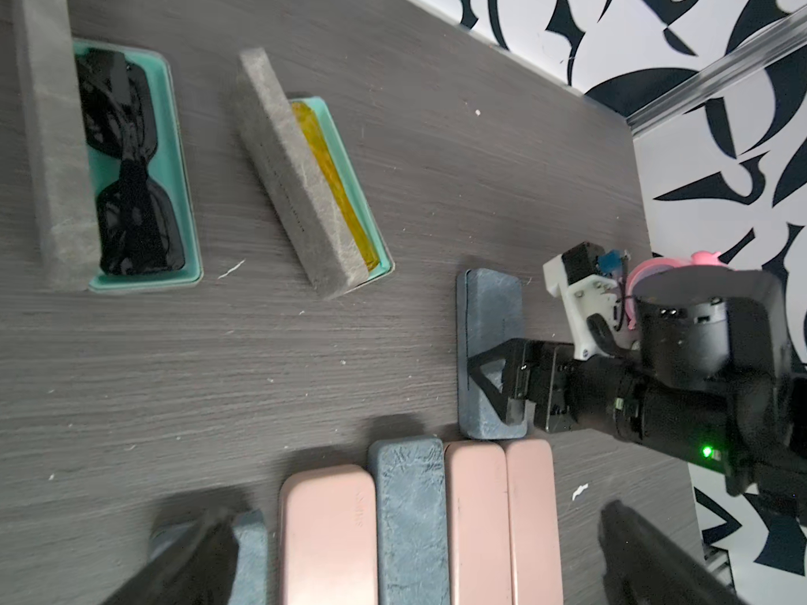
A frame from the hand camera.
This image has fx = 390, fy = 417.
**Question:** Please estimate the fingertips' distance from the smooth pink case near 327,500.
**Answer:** around 20.2 cm

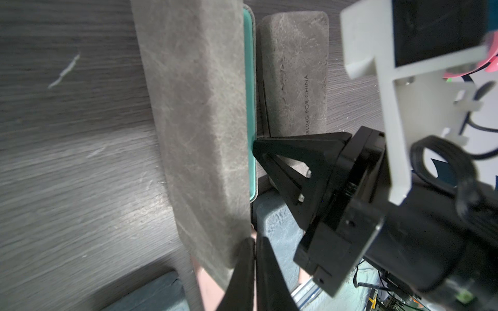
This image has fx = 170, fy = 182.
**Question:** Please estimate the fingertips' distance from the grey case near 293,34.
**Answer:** around 14.2 cm

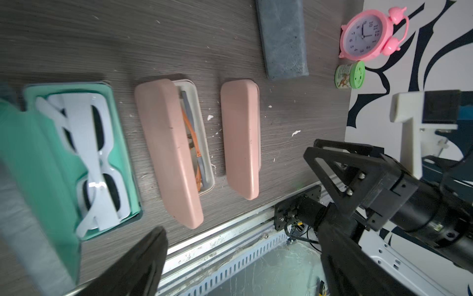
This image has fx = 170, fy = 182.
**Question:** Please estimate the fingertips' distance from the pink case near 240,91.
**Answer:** around 16.7 cm

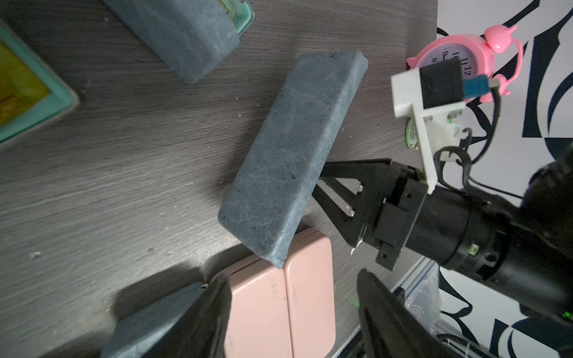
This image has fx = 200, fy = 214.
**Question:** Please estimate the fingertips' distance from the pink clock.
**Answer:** around 37.6 cm

